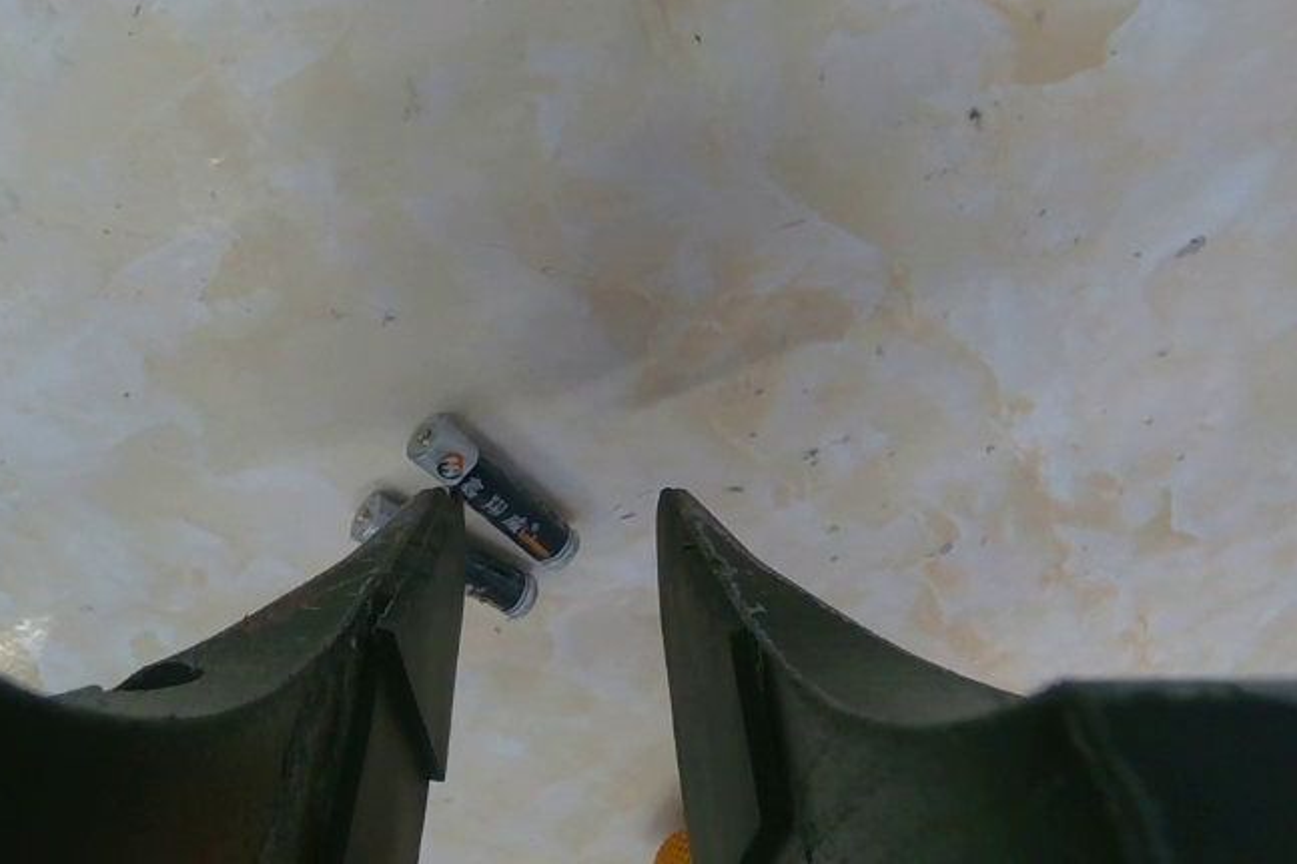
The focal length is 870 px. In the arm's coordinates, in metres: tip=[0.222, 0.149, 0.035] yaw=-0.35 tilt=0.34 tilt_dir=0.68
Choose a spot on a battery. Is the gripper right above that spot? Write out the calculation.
Battery: at (444, 452)
Where the gripper would land: (535, 427)
Error right in the picture: about -0.018 m
Error up in the picture: about -0.001 m
Picture right, in the arm's axes = (cos(yaw), sin(yaw)) = (cos(-0.35), sin(-0.35)) = (0.939, -0.343)
Picture up, in the arm's axes = (-sin(yaw), cos(yaw)) = (0.343, 0.939)
Move = error right * picture right + error up * picture up = -0.018 * (0.939, -0.343) + (-0.001) * (0.343, 0.939) = (-0.017, 0.005) m
Target = tip + move = (0.222, 0.149) + (-0.017, 0.005) = (0.205, 0.154) m
Length of the move = sqrt((-0.017)^2 + 0.005^2) = 0.018 m
Lined up (within 0.02 m)? 0.018 < 0.02, so yes
